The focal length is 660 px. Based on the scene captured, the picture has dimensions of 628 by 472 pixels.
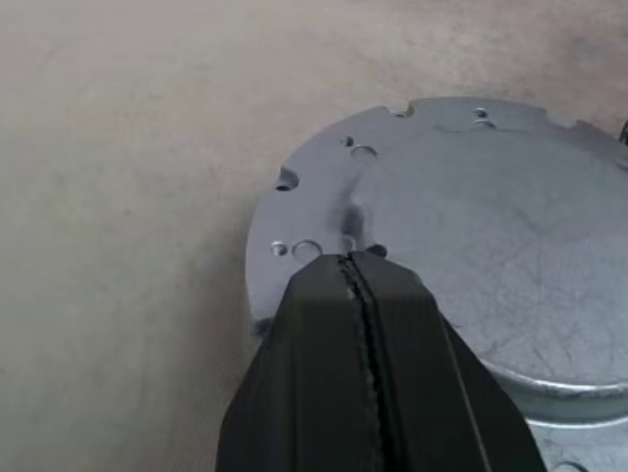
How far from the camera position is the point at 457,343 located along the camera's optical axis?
0.242ft

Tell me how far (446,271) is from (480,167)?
1.13 inches

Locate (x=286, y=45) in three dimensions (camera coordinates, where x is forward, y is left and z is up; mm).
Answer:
(226, 10, 66)

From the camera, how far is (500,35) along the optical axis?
0.237m

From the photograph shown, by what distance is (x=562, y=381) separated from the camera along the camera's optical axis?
101 mm

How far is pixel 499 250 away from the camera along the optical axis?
11.7cm

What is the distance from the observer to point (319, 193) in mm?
128

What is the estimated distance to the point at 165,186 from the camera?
174mm

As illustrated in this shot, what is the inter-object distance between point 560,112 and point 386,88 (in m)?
0.055

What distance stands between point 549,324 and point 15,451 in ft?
0.323

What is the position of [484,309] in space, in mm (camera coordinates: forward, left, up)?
(108, -27, -12)

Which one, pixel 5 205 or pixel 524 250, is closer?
pixel 524 250

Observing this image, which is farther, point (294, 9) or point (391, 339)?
point (294, 9)

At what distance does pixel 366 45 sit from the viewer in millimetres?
228

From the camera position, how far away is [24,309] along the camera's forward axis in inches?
5.62

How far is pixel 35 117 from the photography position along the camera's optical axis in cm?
18.7

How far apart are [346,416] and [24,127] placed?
15.7cm

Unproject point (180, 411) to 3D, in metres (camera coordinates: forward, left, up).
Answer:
(0.132, 0.027, -0.035)

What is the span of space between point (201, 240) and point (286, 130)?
0.049 m

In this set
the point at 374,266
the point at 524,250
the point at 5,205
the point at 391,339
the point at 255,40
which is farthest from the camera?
the point at 255,40

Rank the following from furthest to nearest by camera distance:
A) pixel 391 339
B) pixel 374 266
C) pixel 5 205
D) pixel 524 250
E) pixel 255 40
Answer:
pixel 255 40 → pixel 5 205 → pixel 524 250 → pixel 374 266 → pixel 391 339

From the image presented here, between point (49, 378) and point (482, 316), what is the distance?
8.7 cm

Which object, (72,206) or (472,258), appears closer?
(472,258)
